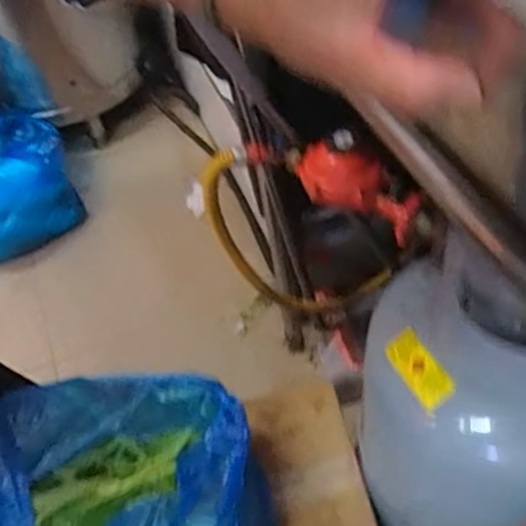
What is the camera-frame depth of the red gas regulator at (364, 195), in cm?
59.2
